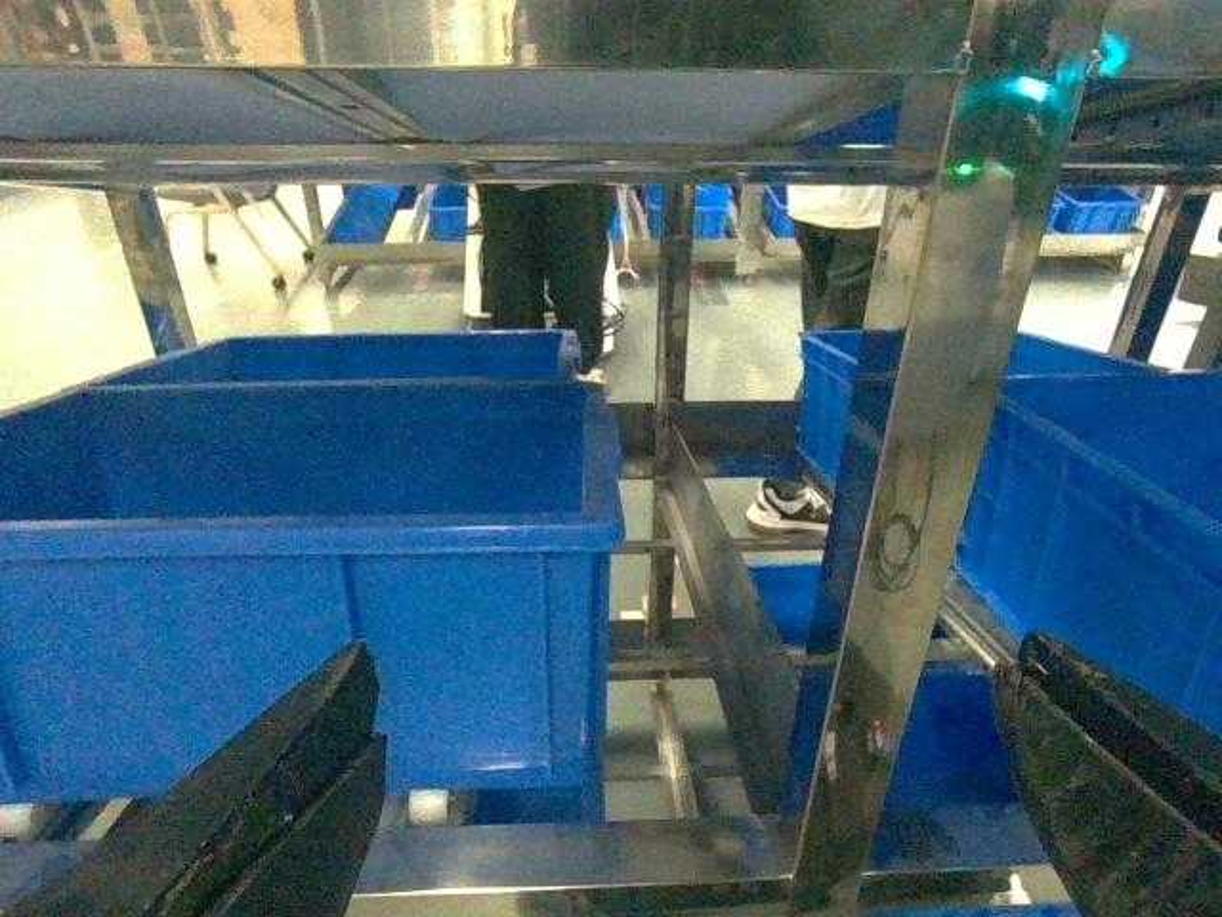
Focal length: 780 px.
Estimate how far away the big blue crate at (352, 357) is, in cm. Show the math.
Actual span ≈ 48.5 cm
Edge pixels: (149, 361), (579, 353)
Span in pixels = √((579 - 149)² + (361 - 353)²) = 430 px
Depth = focal length · actual span / span in pixels = 780 · 48.5 / 430 = 88.0 cm
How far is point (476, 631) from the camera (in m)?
0.404
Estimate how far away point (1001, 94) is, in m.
0.218
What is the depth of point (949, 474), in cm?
28.1
